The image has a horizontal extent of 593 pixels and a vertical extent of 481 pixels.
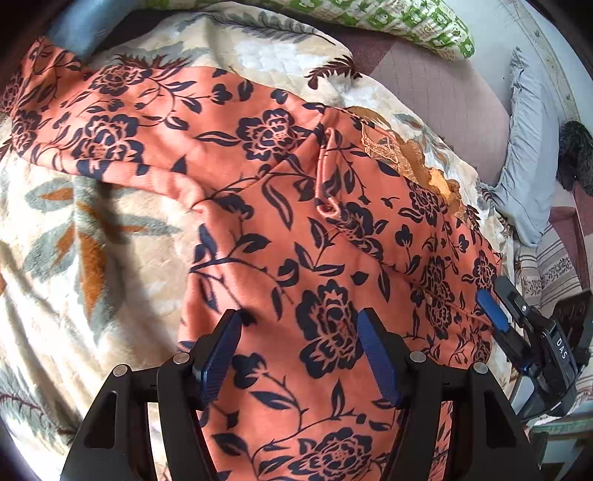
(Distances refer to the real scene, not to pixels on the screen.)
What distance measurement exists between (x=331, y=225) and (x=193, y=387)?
13.7cm

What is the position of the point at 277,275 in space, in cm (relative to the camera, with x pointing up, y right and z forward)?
(-1.5, -1.3, 14.0)

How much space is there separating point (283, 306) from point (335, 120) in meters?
0.177

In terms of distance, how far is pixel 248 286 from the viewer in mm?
128

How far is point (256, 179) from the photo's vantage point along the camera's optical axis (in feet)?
0.493

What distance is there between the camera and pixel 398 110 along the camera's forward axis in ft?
1.055

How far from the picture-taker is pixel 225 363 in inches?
3.29

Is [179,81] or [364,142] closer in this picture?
[179,81]

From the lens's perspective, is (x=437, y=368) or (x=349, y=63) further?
(x=349, y=63)

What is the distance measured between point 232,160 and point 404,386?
15.8 centimetres

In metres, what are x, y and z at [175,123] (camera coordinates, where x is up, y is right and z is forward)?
(0.094, -0.091, 0.132)

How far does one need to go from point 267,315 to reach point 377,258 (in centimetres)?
10.3

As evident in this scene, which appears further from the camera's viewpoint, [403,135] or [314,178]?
[403,135]

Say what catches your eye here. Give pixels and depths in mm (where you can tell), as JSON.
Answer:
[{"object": "orange floral blouse", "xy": [333, 229], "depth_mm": 167}, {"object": "cream floral blanket", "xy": [85, 236]}]

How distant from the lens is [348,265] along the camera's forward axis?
16.7 centimetres

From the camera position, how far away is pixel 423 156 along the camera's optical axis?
27.2 centimetres

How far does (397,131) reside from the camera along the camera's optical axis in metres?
0.302

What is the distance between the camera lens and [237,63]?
20.0 cm
